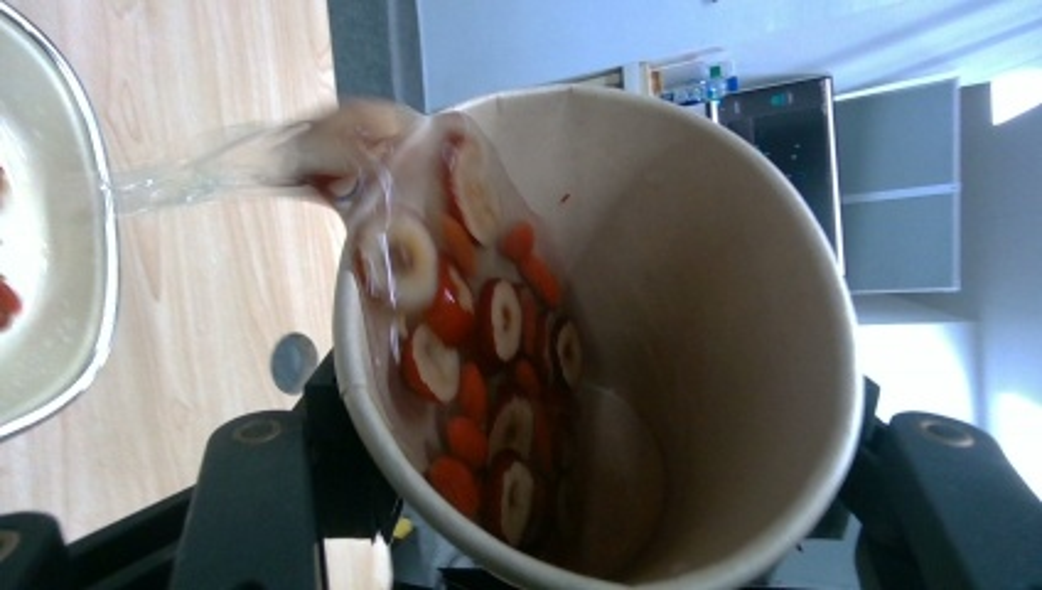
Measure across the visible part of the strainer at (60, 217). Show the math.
Physical span ≈ 11.8 cm
Opposite edges: (60, 52), (60, 409)
Span in the image = 409 - 52 = 357 px
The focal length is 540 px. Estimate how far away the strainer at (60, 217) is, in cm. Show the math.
Distance = focal length * physical span / span in the image = 540 * 11.8 / 357 = 17.8 cm
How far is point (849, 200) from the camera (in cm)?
186.0
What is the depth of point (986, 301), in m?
1.988
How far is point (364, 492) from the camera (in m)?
0.082
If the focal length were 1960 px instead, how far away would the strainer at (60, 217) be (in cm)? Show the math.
Distance = focal length * physical span / span in the image = 1960 * 11.8 / 357 = 64.8 cm
